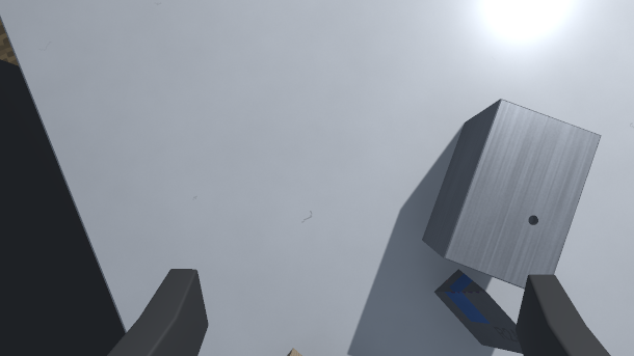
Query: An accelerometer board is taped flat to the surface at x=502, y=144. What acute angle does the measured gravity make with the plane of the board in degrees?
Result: 90
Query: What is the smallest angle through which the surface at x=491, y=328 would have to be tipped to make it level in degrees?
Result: 73
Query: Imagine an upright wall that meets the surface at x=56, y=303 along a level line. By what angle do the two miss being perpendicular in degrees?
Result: 90
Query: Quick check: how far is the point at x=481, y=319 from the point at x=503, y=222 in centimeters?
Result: 7
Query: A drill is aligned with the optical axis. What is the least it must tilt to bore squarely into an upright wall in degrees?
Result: 85
